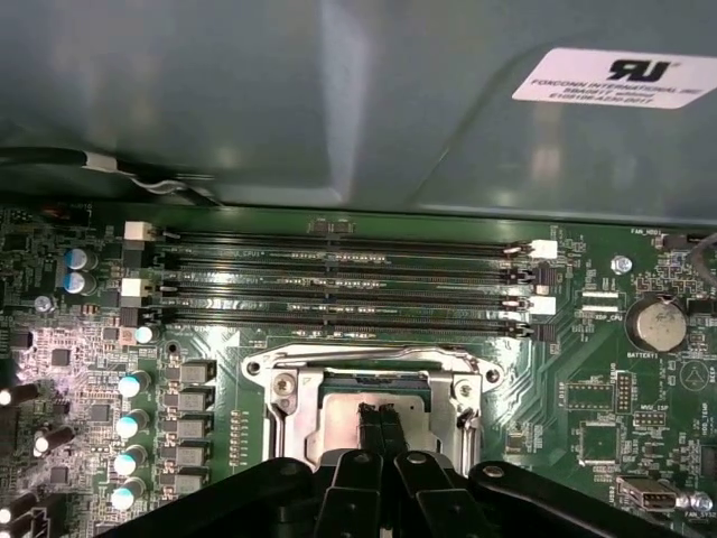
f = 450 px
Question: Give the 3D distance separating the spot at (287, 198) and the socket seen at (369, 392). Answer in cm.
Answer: 8.2

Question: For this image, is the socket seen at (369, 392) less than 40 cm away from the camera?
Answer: yes

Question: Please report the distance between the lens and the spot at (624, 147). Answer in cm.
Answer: 10.0

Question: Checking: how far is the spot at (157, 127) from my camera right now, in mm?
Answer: 110

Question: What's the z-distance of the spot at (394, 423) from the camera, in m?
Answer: 0.156

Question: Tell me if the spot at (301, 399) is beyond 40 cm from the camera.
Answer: no

